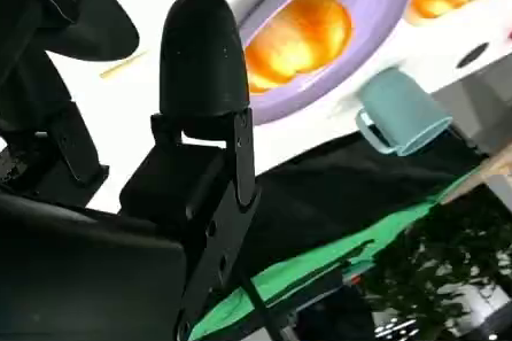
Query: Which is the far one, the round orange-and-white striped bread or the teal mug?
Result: The teal mug
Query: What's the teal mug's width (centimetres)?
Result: Approx. 11.2cm
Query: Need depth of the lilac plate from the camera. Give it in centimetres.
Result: Approx. 39.8cm
